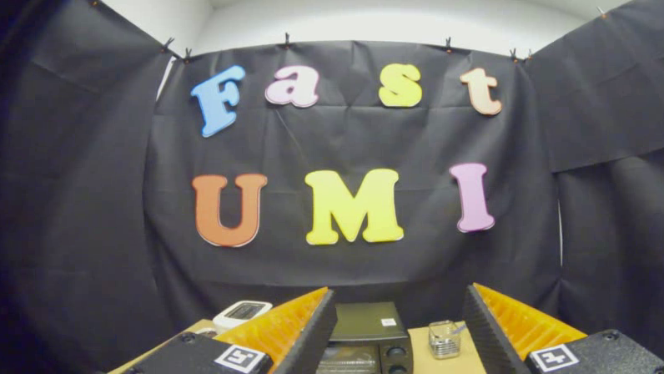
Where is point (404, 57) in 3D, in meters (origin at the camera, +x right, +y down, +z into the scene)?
(0.319, -0.737, 1.172)

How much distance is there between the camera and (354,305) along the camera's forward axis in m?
0.651

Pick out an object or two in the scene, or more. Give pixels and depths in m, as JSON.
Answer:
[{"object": "toaster oven", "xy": [366, 356], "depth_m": 0.424}]

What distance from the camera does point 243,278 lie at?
902mm

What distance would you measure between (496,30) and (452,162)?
3.778 feet

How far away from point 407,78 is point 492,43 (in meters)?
0.682

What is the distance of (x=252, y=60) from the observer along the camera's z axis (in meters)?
1.209

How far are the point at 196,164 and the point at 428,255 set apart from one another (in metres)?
0.994

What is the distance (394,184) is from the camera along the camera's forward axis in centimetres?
98.8

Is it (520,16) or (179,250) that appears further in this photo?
(520,16)

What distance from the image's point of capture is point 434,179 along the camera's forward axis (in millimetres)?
975

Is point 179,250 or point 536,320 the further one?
point 179,250

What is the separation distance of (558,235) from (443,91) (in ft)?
2.958

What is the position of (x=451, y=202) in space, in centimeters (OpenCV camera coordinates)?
(43.4, 6.5, 92.8)

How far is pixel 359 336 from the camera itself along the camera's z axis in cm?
44.8

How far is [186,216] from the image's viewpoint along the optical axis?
0.982 meters

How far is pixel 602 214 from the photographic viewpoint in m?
0.616

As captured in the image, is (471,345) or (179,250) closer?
(471,345)
